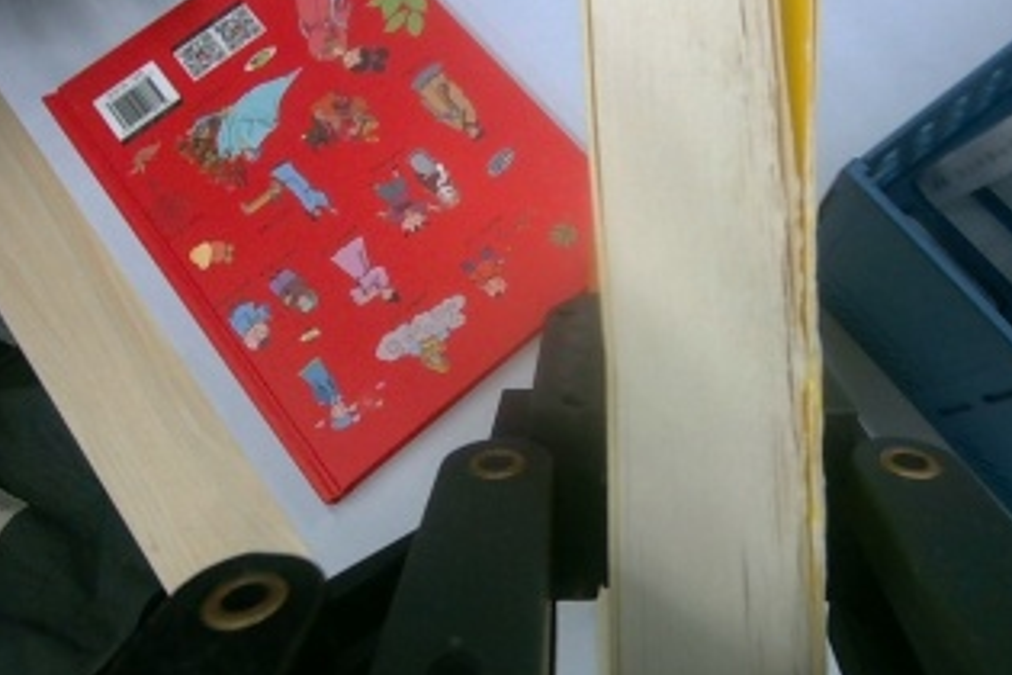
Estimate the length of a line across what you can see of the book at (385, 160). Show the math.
Actual size ≈ 17.4 cm
Edge pixels: (186, 301), (510, 74)
Apparent size = √((510 - 186)² + (301 - 74)²) = 396 px
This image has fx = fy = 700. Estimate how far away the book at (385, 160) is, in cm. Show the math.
Distance from the camera = focal length × actual size / apparent size = 700 × 17.4 / 396 = 30.8 cm
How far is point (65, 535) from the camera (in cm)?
38.5
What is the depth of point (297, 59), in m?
0.328
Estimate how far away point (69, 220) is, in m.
0.349
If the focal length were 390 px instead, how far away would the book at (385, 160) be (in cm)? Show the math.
Distance from the camera = focal length × actual size / apparent size = 390 × 17.4 / 396 = 17.1 cm
